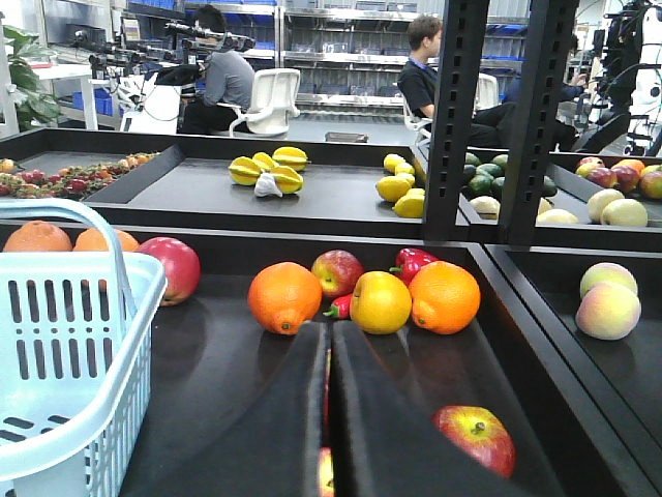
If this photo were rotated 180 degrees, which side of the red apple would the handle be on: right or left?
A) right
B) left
A) right

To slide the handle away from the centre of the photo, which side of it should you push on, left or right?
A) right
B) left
A) right

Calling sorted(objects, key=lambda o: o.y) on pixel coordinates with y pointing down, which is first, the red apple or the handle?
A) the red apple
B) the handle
B) the handle

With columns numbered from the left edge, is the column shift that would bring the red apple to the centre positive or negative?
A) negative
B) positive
A) negative

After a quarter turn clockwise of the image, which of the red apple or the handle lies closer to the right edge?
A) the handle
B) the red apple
A) the handle

